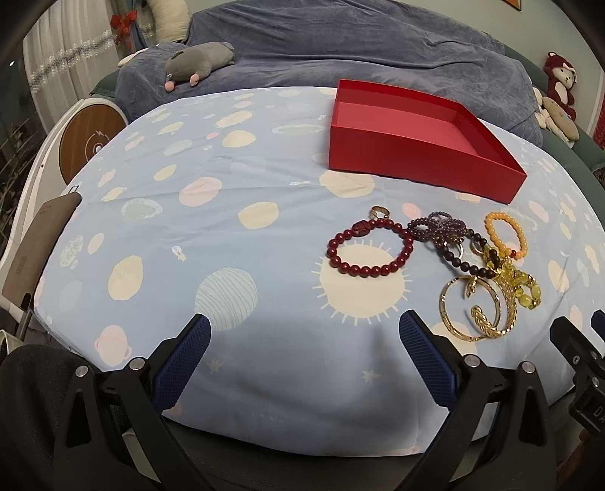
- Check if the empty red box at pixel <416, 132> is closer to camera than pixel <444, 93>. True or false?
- true
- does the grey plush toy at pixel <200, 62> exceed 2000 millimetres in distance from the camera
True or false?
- false
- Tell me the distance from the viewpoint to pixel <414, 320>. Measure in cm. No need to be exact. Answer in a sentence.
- Pixel <414, 320> sits 10 centimetres from the camera.
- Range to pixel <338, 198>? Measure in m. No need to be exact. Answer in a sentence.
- Pixel <338, 198> has a depth from the camera of 0.21 metres.
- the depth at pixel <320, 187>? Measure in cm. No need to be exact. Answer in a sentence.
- From where the picture was taken, pixel <320, 187> is about 22 centimetres away.
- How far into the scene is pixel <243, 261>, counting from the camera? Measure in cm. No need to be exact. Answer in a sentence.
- From where the picture was taken, pixel <243, 261> is about 17 centimetres away.
